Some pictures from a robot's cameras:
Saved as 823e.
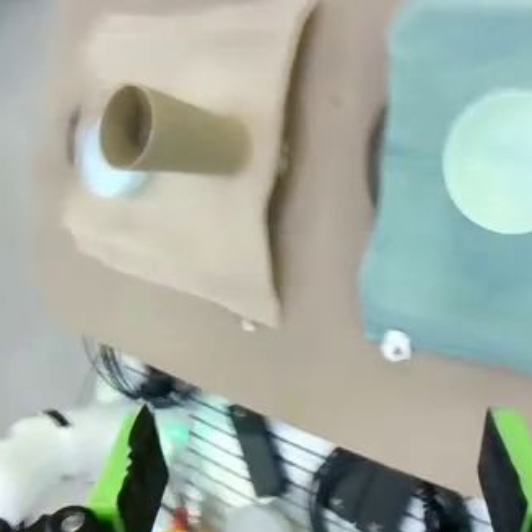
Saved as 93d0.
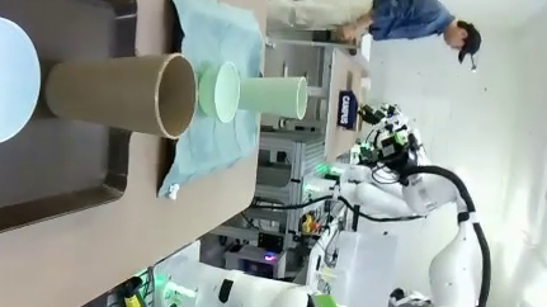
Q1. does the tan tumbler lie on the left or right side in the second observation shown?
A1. left

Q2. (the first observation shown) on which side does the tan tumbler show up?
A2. left

